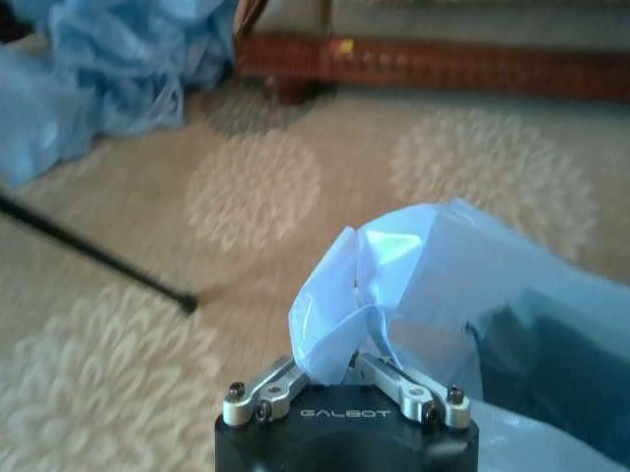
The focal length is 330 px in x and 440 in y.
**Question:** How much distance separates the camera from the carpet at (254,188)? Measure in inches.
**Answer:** Around 31.0 in.

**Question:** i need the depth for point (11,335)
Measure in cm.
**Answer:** 59.6 cm or so.

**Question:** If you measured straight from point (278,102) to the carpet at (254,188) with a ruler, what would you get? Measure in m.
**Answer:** The distance is about 0.299 m.

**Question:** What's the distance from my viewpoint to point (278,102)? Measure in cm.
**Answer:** I'd estimate 98.9 cm.

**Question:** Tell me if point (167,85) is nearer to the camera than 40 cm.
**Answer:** No

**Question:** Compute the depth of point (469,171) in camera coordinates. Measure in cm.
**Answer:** Depth: 77.6 cm.

